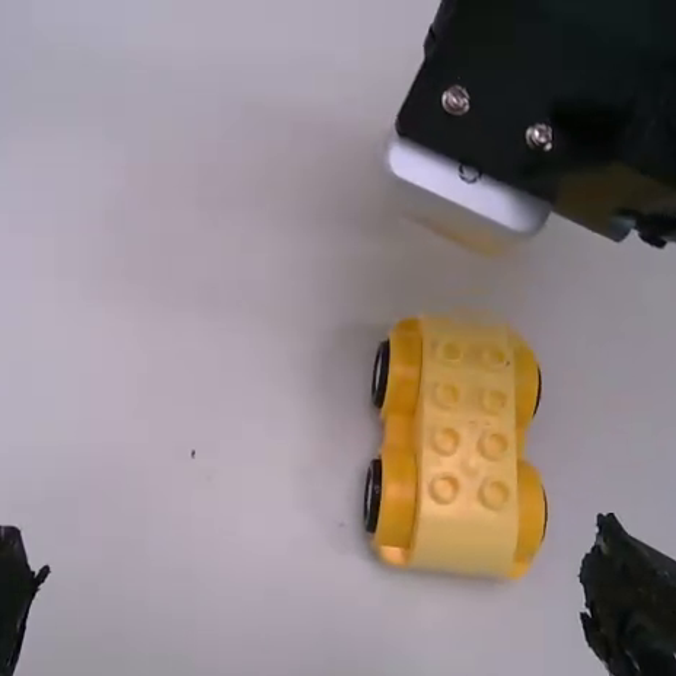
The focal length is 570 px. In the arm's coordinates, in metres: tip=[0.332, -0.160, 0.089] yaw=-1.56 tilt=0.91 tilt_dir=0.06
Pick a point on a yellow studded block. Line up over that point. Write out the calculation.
Yellow studded block: pixel (455, 501)
Spot straight below the gripper: (323, 598)
Offset right in the image ≈ 0.044 m
Offset up in the image ≈ 0.027 m
Image right, in the arm's axes = (cos(yaw), sin(yaw)) = (cos(-1.56), sin(-1.56)) = (0.011, -1.000)
Image up, in the arm's axes = (-sin(yaw), cos(yaw)) = (1.000, 0.011)
Move = offset right × image right + offset up × image up = 0.044 × (0.011, -1.000) + 0.027 × (1.000, 0.011) = (0.027, -0.044) m
Target = tip + move = (0.332, -0.160) + (0.027, -0.044) = (0.359, -0.204) m
Length of the move = √(0.027² + (-0.044)²) = 0.052 m
Lined up to begin with (within 0.02 m)? 0.052 ≥ 0.02, so no
